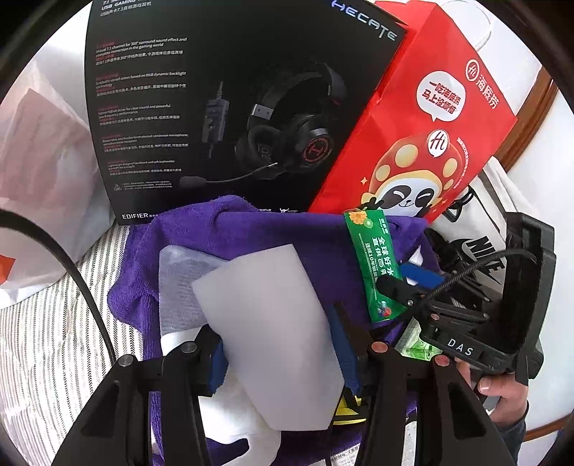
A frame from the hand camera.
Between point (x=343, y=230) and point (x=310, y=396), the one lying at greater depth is point (x=343, y=230).
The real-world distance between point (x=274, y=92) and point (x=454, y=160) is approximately 8.8 inches.
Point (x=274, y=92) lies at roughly 4.7 inches from the camera.
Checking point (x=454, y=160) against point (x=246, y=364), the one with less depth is point (x=246, y=364).
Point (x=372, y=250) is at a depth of 8.4 inches.
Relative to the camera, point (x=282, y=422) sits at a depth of 3.4 inches.
